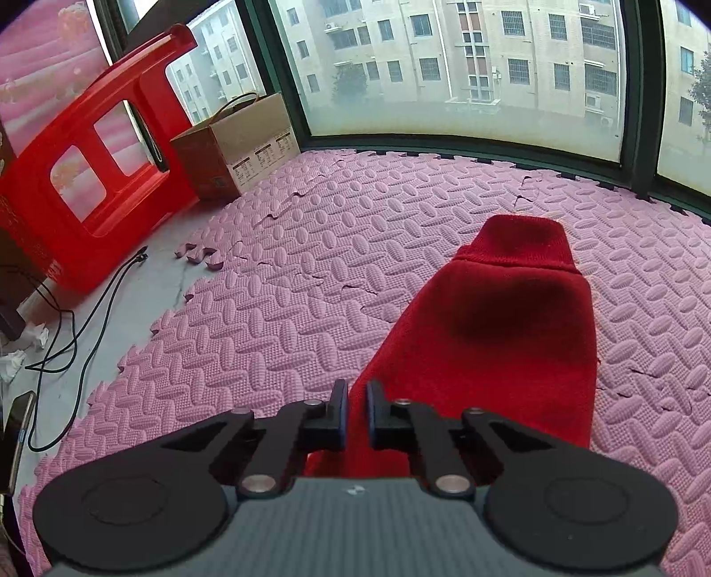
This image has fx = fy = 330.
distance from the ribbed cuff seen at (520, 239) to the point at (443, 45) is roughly 37.7 centimeters
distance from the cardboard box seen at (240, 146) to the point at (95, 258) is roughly 31.3 centimeters
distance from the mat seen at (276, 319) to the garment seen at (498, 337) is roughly 18.0 centimeters
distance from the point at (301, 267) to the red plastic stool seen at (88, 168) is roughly 80.6 centimeters
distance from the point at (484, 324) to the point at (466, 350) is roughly 1.6 centimeters
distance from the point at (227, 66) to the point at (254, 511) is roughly 78.4 centimeters
